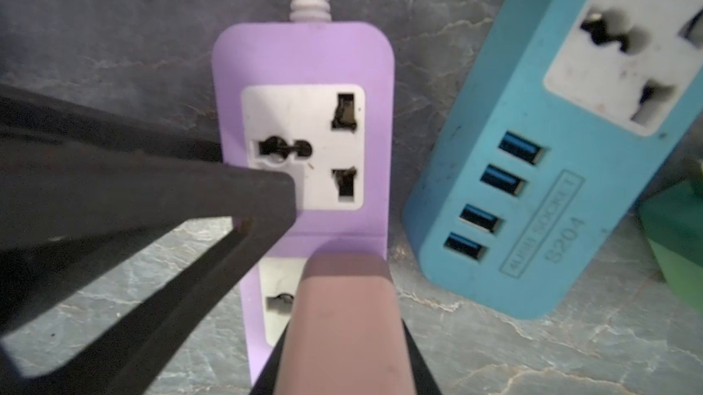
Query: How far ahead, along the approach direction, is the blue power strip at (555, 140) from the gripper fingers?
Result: It's 0.9 cm.
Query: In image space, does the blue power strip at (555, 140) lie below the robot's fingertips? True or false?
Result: False.
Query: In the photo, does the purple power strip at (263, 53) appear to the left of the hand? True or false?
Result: true
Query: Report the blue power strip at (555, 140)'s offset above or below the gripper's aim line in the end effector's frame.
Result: It's 6.2 cm up in the gripper's frame.
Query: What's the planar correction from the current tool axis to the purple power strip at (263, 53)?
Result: Shift 1.9 cm left and 8.2 cm up.
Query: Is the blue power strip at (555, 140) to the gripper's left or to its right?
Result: Going by the photo, right.
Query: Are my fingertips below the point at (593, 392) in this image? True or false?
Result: False.
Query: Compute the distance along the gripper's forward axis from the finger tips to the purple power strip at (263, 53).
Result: 1.7 cm forward.
